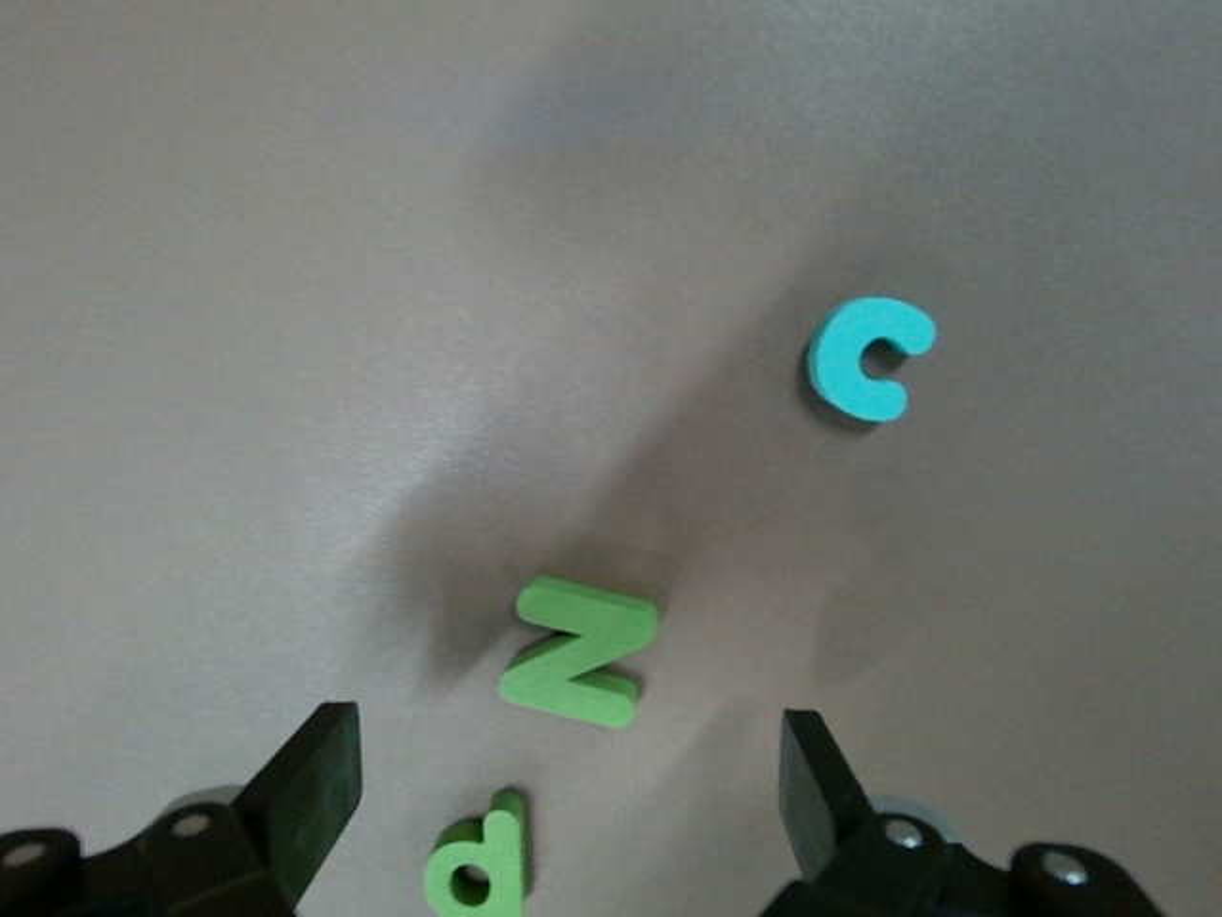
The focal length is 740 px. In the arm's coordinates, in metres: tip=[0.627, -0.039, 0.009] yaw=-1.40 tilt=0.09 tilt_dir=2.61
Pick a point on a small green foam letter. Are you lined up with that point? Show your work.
Small green foam letter: at (489, 845)
Going straight down, the gripper lands at: (577, 718)
Offset right in the image ≈ -0.021 m
Offset up in the image ≈ -0.030 m
Image right, in the arm's axes = (cos(yaw), sin(yaw)) = (cos(-1.40), sin(-1.40)) = (0.170, -0.985)
Image up, in the arm's axes = (-sin(yaw), cos(yaw)) = (0.985, 0.170)
Move = offset right · image right + offset up · image up = -0.021 · (0.170, -0.985) + (-0.030) · (0.985, 0.170) = (-0.033, 0.016) m
Target = tip + move = (0.627, -0.039) + (-0.033, 0.016) = (0.594, -0.023) m
Distance to move = √((-0.033)² + 0.016²) = 0.037 m
Lined up (within 0.02 m)? 0.037 ≥ 0.02, so no
